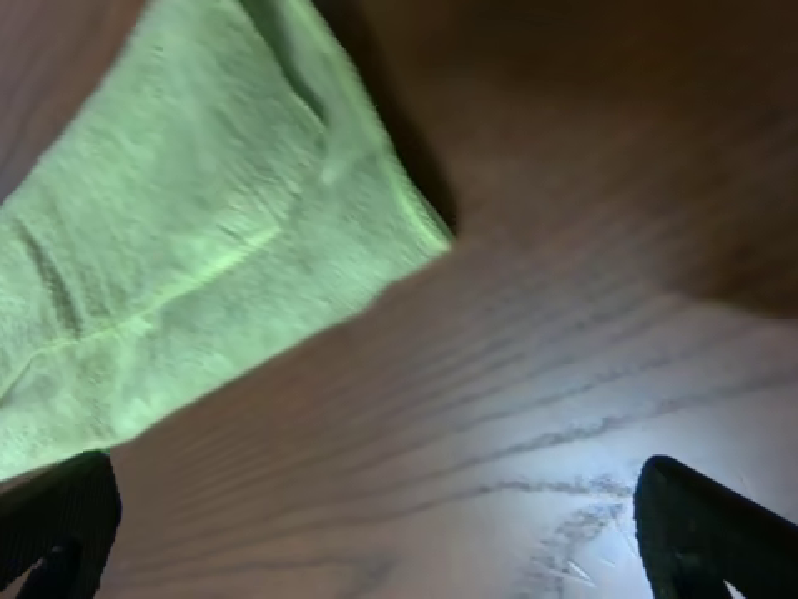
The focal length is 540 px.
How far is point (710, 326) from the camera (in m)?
0.120
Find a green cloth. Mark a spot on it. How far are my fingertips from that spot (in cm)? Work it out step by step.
Where the fingertips would meet: at (369, 495), depth ~ 9.5 cm
Green cloth: at (218, 217), depth ~ 16.6 cm
Forward = object depth - fingertip depth = 16.6 - 9.5 = 7.1 cm
Right of the fingertips ~ -4.7 cm
Down from the fingertips ~ -5.9 cm
Total distance = sqrt(forward**2 + right**2 + down**2) = sqrt(7.1**2 + (-4.7)**2 + (-5.9)**2) = 10.4 cm
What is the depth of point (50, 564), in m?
0.082
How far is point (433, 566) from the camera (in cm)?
17.9
